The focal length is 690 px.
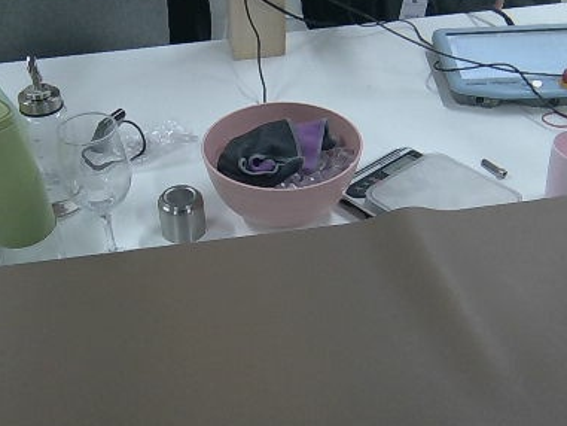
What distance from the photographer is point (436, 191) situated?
34.50 inches

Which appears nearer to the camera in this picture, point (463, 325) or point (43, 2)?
point (463, 325)

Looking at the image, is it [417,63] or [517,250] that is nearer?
[517,250]

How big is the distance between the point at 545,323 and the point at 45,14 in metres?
1.041

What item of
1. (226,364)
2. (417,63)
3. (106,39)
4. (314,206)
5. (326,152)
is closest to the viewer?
(226,364)

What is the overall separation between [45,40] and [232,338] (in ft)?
2.995

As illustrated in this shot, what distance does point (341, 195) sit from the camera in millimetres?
823

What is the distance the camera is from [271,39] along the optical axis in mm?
1226

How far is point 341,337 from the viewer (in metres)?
0.603

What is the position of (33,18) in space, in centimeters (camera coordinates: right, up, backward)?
(-46.1, 35.8, -127.1)

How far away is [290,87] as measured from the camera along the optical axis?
116.8cm

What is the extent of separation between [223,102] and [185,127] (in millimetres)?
104

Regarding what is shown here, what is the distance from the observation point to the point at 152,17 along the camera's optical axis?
1.292m

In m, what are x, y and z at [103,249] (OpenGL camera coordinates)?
(-0.217, -0.044, -0.822)

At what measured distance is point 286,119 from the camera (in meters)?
0.886

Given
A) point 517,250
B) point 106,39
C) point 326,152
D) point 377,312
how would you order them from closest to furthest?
point 377,312, point 517,250, point 326,152, point 106,39

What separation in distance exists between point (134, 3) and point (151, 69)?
0.473 ft

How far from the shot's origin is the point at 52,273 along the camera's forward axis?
66.3 centimetres

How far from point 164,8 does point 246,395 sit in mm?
923

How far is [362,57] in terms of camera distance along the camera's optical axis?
1248mm

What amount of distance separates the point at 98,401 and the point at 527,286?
0.397 meters

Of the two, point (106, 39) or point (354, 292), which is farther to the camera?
point (106, 39)

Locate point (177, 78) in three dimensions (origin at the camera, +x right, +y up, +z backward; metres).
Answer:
(-0.182, 0.231, -1.193)
